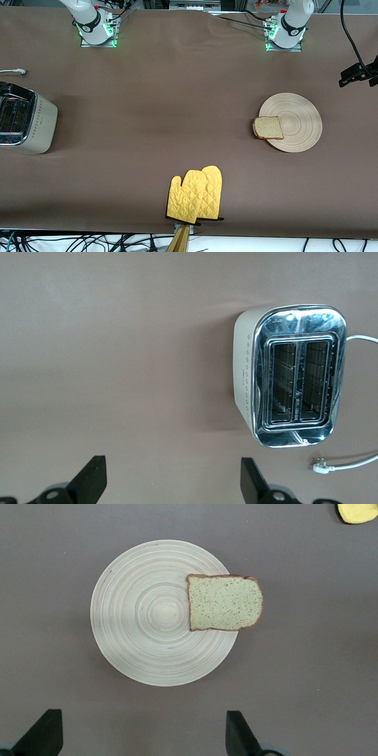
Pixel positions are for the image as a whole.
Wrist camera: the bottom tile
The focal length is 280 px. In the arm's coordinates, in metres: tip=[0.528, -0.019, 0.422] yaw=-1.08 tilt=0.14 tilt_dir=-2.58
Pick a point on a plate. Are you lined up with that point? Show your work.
Plate: at (147, 625)
Spot straight below the gripper: (156, 596)
Offset right in the image ≈ -0.019 m
Offset up in the image ≈ -0.061 m
Image right, in the arm's axes = (cos(yaw), sin(yaw)) = (cos(-1.08), sin(-1.08)) = (0.471, -0.882)
Image up, in the arm's axes = (-sin(yaw), cos(yaw)) = (0.882, 0.471)
Move = offset right * image right + offset up * image up = -0.019 * (0.471, -0.882) + (-0.061) * (0.882, 0.471) = (-0.063, -0.012) m
New position = tip + move = (0.528, -0.019) + (-0.063, -0.012) = (0.465, -0.031) m
Distance to move = sqrt((-0.063)^2 + (-0.012)^2) = 0.064 m
Lined up (within 0.02 m)? 0.064 >= 0.02, so no
